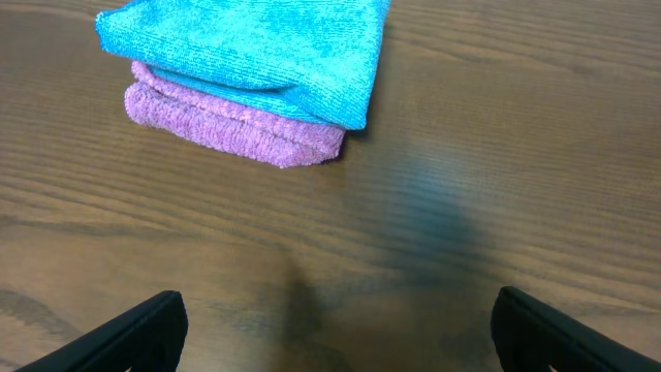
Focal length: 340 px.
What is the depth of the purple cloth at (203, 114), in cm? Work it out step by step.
True size ~ 14.5 cm
Opposite edges: (127, 89), (333, 157)
Size in the image = sqrt((333 - 127)**2 + (157 - 89)**2) = 217 px
Distance from the camera = focal length * true size / size in the image = 340 * 14.5 / 217 = 22.7 cm
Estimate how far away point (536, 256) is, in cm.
19.0
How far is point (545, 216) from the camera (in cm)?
20.1
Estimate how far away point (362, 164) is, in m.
0.223
